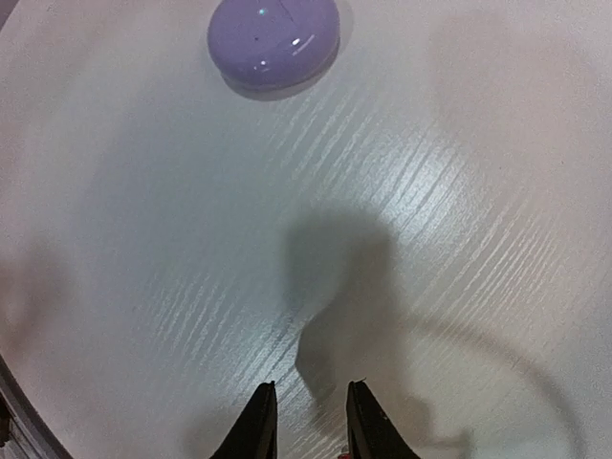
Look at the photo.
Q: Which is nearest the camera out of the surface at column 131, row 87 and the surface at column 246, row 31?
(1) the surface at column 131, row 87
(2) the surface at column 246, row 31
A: (2)
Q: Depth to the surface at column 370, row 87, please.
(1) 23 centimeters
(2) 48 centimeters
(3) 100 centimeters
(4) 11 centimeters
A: (4)
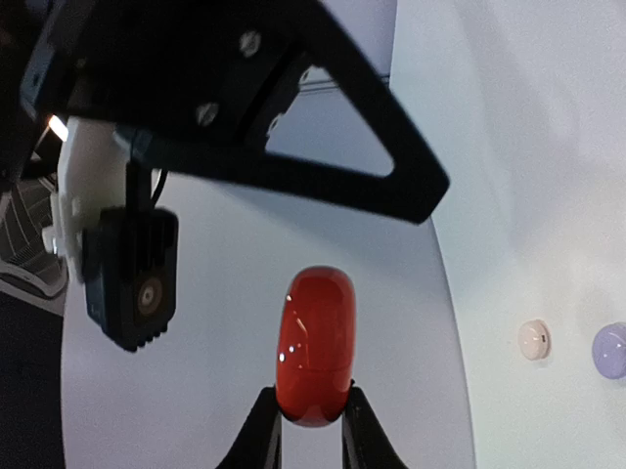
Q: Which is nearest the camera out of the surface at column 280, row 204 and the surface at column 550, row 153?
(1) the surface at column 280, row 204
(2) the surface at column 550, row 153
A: (2)
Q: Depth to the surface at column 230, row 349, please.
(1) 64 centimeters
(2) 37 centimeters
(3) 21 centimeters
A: (1)
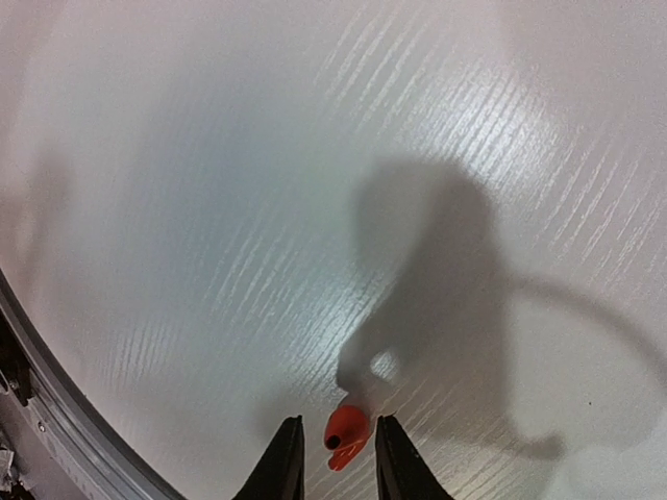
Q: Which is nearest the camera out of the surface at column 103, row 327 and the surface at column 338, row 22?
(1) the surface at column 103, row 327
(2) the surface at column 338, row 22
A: (2)
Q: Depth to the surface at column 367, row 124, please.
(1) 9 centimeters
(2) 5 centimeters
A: (1)
